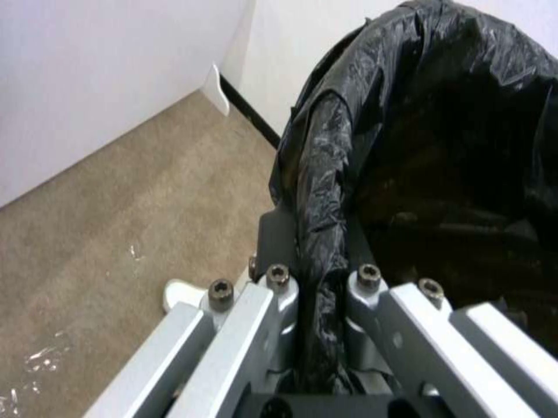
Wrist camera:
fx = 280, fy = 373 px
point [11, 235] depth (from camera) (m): 0.53
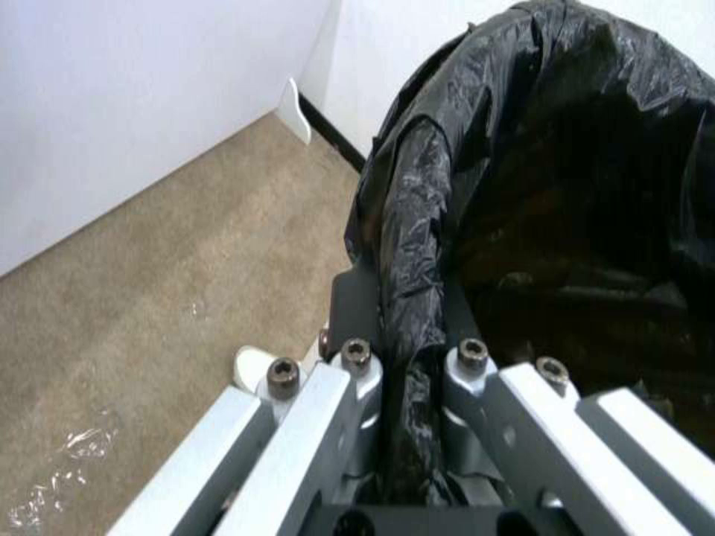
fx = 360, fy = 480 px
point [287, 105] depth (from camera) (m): 1.17
